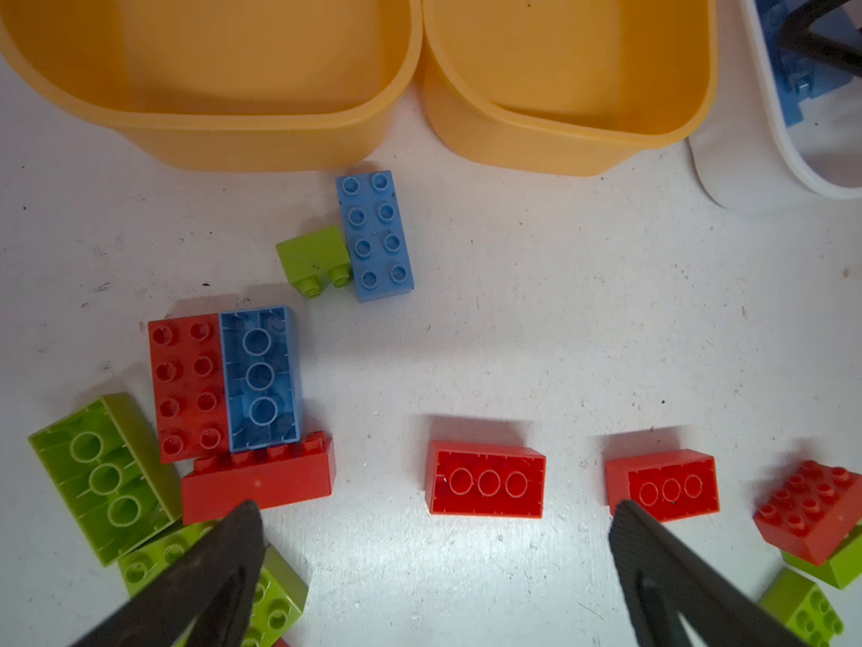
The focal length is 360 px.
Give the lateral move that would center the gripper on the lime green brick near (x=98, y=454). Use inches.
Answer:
6in left
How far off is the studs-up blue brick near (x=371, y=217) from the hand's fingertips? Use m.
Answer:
0.15m
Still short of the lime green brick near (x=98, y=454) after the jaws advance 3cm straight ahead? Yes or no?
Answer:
yes
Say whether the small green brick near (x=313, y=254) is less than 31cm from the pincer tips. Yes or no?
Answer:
yes
